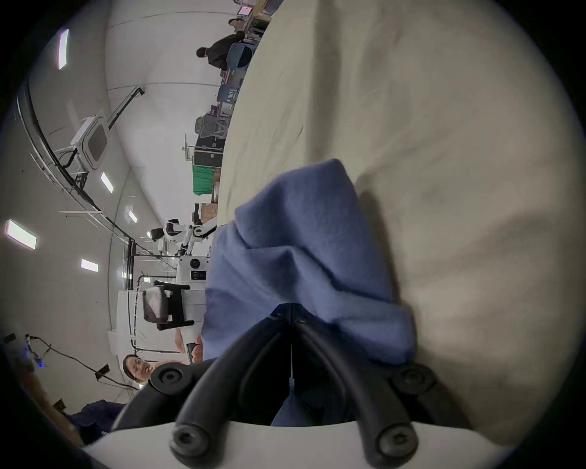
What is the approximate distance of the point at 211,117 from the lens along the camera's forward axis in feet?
9.438

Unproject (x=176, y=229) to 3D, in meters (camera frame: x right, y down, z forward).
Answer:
(-1.724, -0.081, 2.219)

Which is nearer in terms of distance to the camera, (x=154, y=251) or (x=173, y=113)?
(x=173, y=113)

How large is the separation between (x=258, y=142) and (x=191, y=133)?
25.690 feet

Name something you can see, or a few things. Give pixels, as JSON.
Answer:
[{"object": "shirt", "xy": [301, 254]}]

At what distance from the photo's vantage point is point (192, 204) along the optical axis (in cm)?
1013.3

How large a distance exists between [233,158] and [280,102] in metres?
0.431

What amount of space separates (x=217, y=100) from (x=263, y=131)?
3.508m

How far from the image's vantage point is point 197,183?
27.227ft

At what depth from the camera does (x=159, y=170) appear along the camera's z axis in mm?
6860

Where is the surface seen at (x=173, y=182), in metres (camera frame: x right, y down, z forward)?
(-6.739, -2.945, 8.053)

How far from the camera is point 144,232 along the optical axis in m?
8.083

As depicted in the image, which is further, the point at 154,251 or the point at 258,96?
the point at 154,251

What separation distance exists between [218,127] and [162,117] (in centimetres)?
414.8

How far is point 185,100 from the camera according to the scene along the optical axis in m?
4.058

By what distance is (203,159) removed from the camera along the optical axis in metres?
4.695

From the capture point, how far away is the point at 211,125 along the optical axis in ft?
9.696

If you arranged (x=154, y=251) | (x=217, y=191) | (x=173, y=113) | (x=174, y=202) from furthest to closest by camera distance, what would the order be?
(x=174, y=202) → (x=154, y=251) → (x=217, y=191) → (x=173, y=113)
